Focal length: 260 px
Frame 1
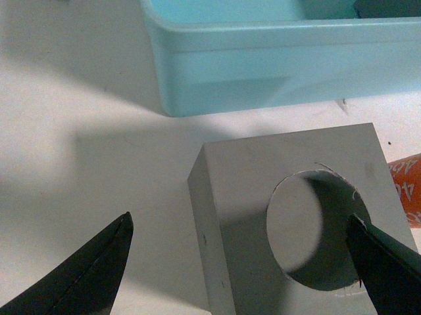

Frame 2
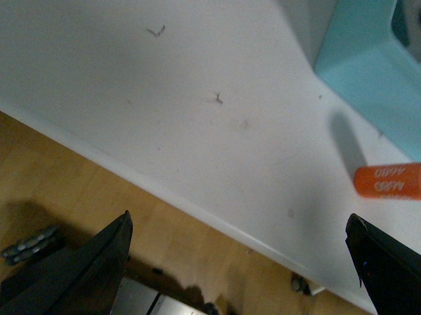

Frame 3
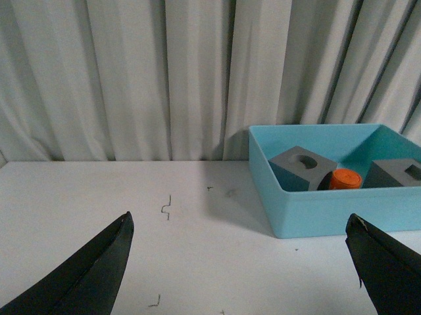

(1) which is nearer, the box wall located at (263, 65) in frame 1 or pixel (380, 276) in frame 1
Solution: Pixel (380, 276) in frame 1.
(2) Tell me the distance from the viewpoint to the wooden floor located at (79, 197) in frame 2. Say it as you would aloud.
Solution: Ninety-six centimetres.
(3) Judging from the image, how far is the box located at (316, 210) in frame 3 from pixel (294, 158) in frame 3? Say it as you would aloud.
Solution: Fourteen centimetres.
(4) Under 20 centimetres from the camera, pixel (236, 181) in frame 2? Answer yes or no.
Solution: No.
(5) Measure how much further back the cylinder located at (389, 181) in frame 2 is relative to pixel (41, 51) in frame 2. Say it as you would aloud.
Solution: Ten centimetres.
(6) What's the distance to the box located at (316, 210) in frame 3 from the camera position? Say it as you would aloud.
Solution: Thirty-nine centimetres.
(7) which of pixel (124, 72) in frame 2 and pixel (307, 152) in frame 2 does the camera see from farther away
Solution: Pixel (307, 152) in frame 2.
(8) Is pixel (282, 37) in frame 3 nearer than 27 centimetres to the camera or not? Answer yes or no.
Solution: No.
